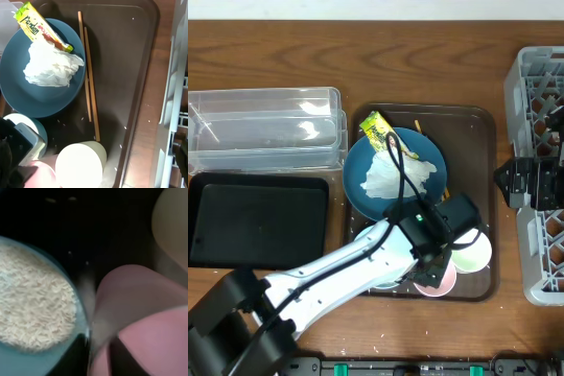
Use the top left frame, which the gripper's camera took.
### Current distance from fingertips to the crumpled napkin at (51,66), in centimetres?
It measures 28.8 centimetres.

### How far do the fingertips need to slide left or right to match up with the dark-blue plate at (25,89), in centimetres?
I'd say 15.3 centimetres left.

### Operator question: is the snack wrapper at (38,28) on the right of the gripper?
no

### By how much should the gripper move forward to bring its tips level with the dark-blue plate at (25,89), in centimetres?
Looks like 28.3 centimetres.

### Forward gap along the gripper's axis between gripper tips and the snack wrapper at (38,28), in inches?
11.5 inches in the pointing direction.

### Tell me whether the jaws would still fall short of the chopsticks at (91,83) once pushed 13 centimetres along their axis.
yes

